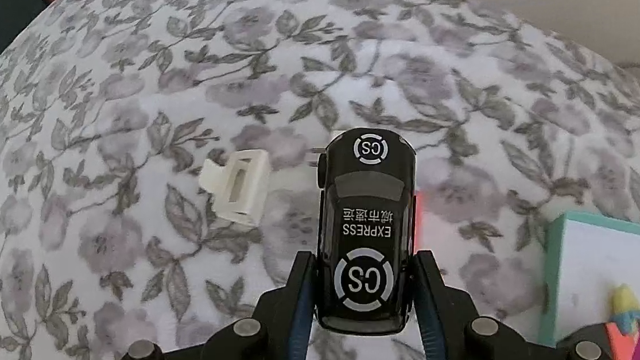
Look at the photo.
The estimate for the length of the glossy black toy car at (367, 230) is 69 mm.
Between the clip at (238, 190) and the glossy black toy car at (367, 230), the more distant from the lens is the clip.
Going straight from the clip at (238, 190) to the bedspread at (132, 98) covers 185 mm.
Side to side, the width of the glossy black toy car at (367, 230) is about 30 mm.
